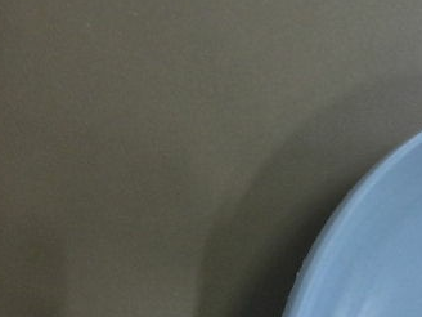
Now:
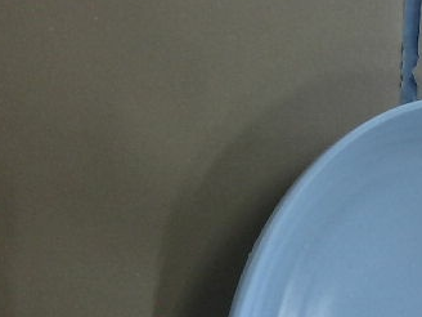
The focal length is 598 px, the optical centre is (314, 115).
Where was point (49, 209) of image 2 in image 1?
[83, 222]
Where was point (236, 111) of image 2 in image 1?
[282, 116]
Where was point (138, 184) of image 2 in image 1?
[178, 195]
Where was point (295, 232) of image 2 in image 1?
[345, 248]
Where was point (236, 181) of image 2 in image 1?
[281, 191]
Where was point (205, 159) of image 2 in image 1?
[249, 167]
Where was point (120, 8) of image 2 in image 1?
[161, 3]
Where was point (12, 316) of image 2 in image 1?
out of view
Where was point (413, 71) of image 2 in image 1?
out of view
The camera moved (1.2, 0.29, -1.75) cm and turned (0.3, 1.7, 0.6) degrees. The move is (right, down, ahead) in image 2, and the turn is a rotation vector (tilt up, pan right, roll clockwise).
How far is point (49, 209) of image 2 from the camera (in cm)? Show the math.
In image 1: (83, 222)
Lens distortion: small
Corrected for the turn = (83, 222) rotated by (-0.3, -1.7, -0.6) degrees = (63, 229)
Disparity in y = 229 - 209 = 20 px
Pixels from centre = 229 - 115 = 114 px
Depth = (focal length * move down - pixels from centre * move ahead) / disparity = (598 * 0.29 - 114 * (-1.75)) / 20 = (173.42 - (-199.5)) / 20 = 372.92 / 20 = 18.6 cm
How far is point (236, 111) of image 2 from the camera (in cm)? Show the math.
In image 1: (282, 116)
Lens distortion: small
Corrected for the turn = (282, 116) rotated by (-0.3, -1.7, -0.6) degrees = (264, 120)
Disparity in x = 264 - 236 = 28 px
Pixels from centre = 264 - 314 = -50 px
Depth = (focal length * move right - pixels from centre * move ahead) / disparity = (598 * 1.2 - (-50) * (-1.75)) / 28 = (717.6 - 87.5) / 28 = 630.1 / 28 = 22.5 cm
